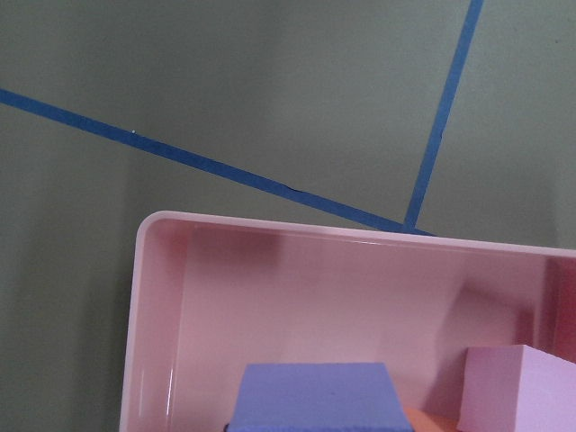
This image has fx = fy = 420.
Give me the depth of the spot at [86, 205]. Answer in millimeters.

Around 315 millimeters.

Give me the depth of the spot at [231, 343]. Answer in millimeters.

Around 321 millimeters.

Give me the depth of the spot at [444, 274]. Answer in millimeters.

Around 332 millimeters.

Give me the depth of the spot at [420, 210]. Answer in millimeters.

Around 333 millimeters.

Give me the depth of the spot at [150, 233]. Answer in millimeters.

Around 226 millimeters.

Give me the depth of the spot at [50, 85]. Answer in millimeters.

Around 312 millimeters.

